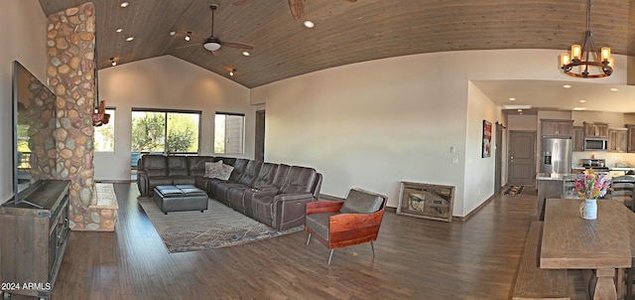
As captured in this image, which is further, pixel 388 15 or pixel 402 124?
pixel 402 124

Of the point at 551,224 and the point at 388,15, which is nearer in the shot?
the point at 551,224

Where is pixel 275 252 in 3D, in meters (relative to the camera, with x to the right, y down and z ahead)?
(-0.51, 1.25, 4.71)

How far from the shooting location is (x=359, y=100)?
8.27 metres

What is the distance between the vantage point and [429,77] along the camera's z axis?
7109mm

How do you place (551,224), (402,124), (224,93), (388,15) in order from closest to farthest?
(551,224), (388,15), (402,124), (224,93)

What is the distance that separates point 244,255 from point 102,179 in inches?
327

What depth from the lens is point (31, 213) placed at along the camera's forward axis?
300 cm

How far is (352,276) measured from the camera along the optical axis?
12.9 ft

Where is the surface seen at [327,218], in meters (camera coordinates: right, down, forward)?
(0.13, 0.82, 4.69)

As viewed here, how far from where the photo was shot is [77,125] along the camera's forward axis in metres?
5.41

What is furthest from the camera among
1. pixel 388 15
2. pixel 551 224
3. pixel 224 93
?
pixel 224 93

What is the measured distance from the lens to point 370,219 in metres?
4.57

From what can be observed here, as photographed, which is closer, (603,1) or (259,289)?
(259,289)

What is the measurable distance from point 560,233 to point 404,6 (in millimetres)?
3919

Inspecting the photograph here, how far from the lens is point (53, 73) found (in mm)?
5246

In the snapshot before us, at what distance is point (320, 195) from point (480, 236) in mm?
4324

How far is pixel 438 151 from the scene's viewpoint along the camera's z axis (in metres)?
7.09

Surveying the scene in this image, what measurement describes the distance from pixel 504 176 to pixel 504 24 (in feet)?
26.5

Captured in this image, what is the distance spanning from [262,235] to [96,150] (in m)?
7.87

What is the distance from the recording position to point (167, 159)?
9.42 m

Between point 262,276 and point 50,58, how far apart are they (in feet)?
13.6

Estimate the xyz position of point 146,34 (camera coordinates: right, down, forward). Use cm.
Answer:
(-361, -243, 817)
